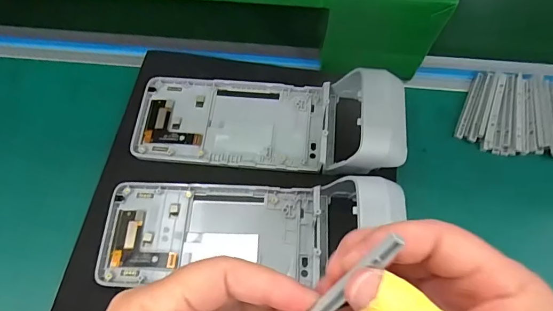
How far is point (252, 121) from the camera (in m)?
0.32
